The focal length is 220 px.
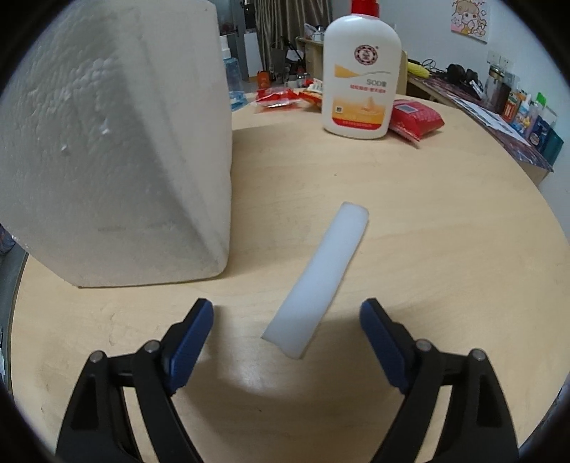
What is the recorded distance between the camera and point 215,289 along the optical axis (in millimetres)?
130

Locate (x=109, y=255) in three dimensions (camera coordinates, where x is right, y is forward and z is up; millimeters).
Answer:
(-100, 95, -7)

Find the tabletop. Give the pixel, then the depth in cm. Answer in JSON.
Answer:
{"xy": [428, 249], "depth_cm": 13.8}

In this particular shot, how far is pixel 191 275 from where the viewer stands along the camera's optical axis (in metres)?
0.125

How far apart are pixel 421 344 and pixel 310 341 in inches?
2.37

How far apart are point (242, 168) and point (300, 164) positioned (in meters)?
0.054

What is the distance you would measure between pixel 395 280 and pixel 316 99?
0.246 metres

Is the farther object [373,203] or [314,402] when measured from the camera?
[373,203]

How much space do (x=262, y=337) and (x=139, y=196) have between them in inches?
3.66

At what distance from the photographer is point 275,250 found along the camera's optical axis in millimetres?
144

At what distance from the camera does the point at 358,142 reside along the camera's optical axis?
21.6 cm

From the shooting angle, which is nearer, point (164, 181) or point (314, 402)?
point (164, 181)

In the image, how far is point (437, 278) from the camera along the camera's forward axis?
0.408ft

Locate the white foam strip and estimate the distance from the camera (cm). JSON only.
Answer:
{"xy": [316, 281], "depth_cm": 12.3}

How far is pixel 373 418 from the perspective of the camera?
3.21 inches

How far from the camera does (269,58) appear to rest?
226.8cm

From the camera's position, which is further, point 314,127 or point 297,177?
point 314,127

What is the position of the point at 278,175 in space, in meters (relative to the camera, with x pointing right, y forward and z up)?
(-0.006, 0.187, 0.059)

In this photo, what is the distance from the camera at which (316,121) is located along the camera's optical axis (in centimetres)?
24.8
